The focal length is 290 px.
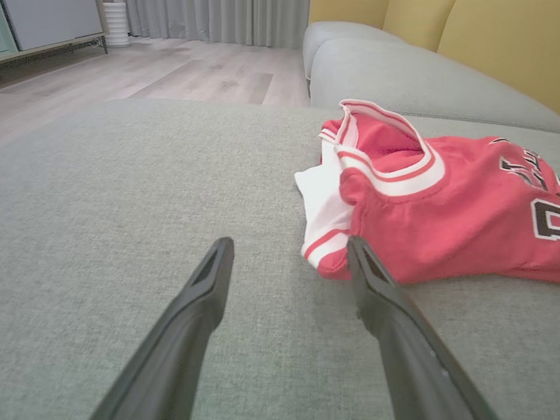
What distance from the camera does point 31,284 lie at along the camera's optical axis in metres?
0.163

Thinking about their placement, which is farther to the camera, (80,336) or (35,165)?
(35,165)

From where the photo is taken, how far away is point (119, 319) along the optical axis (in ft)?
0.493

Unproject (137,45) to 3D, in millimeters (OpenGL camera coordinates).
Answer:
(-1412, 1636, -2892)

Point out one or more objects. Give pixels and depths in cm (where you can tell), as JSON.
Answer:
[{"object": "yellow backrest", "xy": [528, 53], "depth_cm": 82.9}, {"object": "white collar", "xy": [381, 151]}]

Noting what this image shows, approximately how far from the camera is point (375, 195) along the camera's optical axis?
147 mm

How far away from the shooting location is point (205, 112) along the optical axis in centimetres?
38.4

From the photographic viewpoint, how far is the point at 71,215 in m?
0.207

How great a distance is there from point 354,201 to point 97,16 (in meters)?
3.089

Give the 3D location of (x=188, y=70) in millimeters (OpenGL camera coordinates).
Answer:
(-679, 1036, -2169)

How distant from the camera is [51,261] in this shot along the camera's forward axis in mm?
176

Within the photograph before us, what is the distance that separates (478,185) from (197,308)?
190 mm

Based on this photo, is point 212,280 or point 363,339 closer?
point 212,280

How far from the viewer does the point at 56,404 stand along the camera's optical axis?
12.2 centimetres

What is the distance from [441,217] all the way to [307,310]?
0.097m

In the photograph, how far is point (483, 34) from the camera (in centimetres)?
106.5

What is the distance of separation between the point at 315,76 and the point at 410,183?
49.30 inches

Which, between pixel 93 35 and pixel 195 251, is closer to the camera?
pixel 195 251
